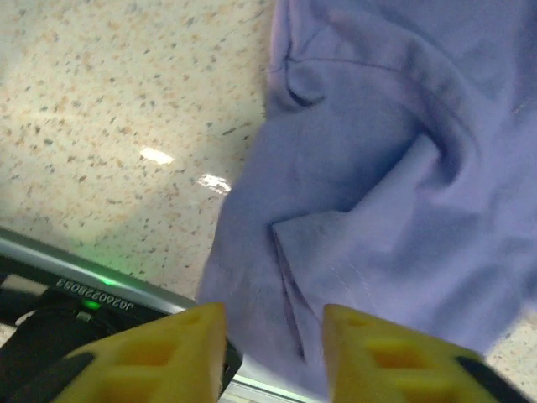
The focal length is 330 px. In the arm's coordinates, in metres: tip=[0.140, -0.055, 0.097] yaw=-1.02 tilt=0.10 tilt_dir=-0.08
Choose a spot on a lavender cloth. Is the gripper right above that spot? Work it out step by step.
Lavender cloth: at (383, 197)
Where the gripper would land: (264, 206)
Error right in the image ≈ 0.059 m
Error up in the image ≈ 0.007 m
Image right, in the arm's axes = (cos(yaw), sin(yaw)) = (cos(-1.02), sin(-1.02)) = (0.523, -0.852)
Image up, in the arm's axes = (-sin(yaw), cos(yaw)) = (0.852, 0.523)
Move = error right · image right + error up · image up = 0.059 · (0.523, -0.852) + 0.007 · (0.852, 0.523) = (0.037, -0.047) m
Target = tip + move = (0.140, -0.055) + (0.037, -0.047) = (0.177, -0.102) m
Length of the move = √(0.037² + (-0.047)²) = 0.060 m
Lined up (within 0.02 m)? 0.060 ≥ 0.02, so no
